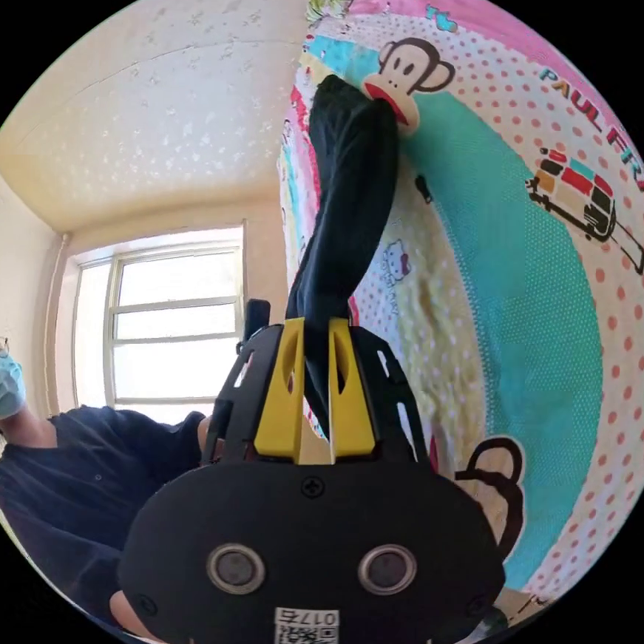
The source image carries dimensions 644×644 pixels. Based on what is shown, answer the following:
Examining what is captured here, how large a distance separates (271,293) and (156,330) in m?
1.038

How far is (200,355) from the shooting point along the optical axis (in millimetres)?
1467

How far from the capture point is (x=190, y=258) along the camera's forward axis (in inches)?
60.34

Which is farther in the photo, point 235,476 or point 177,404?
point 177,404

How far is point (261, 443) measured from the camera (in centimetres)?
5.9

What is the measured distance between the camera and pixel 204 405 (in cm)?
138.3

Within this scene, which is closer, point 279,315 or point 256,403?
point 256,403

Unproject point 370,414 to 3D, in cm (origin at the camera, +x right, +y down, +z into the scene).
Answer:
(1.8, 3.3, 6.9)

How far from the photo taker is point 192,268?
1534mm

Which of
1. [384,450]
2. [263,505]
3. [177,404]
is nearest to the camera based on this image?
[263,505]

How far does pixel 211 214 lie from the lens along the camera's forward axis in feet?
4.837

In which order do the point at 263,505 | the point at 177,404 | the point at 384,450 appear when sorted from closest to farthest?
the point at 263,505 → the point at 384,450 → the point at 177,404

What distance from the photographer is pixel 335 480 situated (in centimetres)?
4.5

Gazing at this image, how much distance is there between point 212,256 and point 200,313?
0.506 metres

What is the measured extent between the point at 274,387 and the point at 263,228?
1742mm

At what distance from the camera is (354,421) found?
67mm

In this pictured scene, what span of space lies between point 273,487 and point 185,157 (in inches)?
66.29

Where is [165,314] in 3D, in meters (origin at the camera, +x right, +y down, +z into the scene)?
(-1.288, -0.068, 1.420)

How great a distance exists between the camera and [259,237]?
1.547m

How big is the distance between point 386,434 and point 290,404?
0.036 meters

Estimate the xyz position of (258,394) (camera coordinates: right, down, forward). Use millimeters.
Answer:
(-24, 28, 74)

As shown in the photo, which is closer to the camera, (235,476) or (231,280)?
(235,476)

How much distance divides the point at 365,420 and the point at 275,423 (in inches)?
1.24
